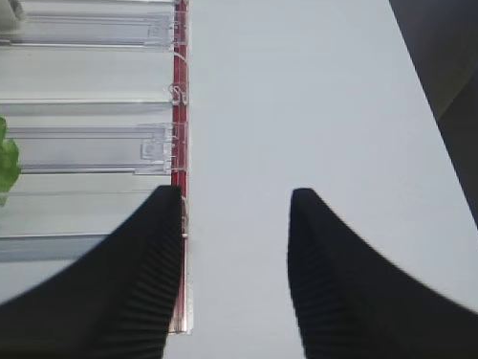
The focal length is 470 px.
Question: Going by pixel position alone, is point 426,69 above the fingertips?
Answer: yes

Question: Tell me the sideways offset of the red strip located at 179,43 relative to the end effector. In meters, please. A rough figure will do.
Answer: left by 0.05 meters

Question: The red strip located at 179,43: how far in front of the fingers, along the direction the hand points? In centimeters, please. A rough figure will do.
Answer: 28 centimeters

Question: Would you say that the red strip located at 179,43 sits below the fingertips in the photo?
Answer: no

